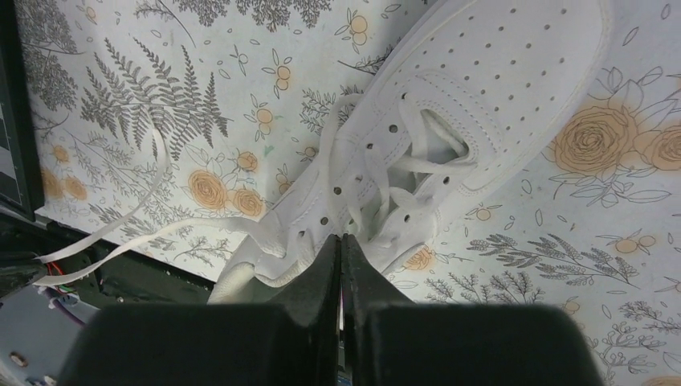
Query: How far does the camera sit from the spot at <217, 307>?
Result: 3.4 cm
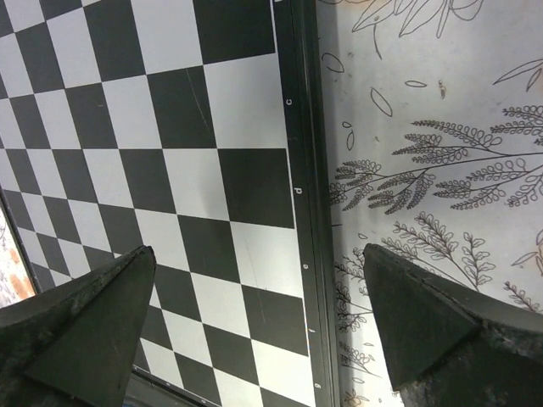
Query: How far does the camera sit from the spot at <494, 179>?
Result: 13.1 cm
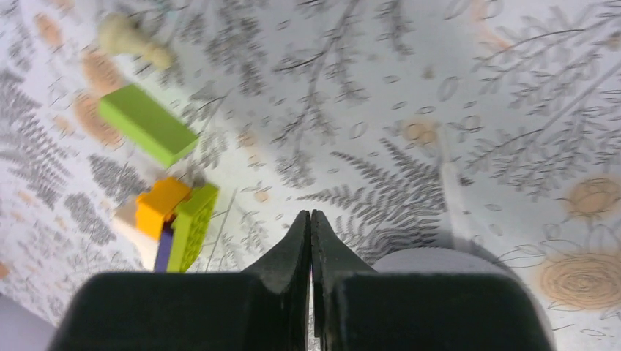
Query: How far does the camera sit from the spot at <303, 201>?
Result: 19.9 cm
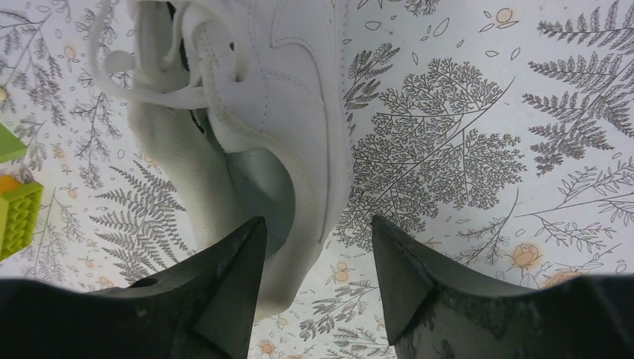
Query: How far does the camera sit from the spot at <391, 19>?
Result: 18.6 cm
